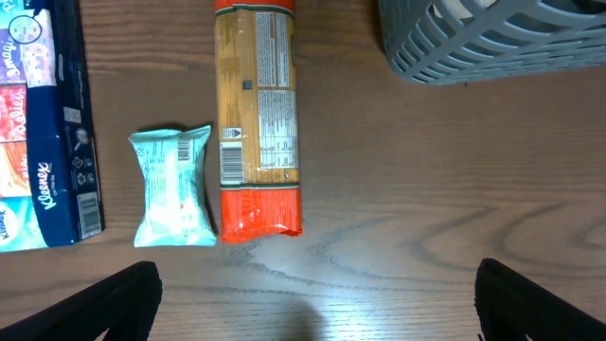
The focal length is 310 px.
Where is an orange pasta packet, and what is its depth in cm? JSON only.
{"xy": [256, 123], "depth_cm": 31.1}
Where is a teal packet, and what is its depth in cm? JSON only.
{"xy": [174, 185], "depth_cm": 31.2}
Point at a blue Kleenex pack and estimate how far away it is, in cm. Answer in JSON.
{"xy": [43, 123], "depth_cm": 28.7}
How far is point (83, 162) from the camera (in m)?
0.32
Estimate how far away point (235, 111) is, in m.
0.31
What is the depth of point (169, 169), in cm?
31.1
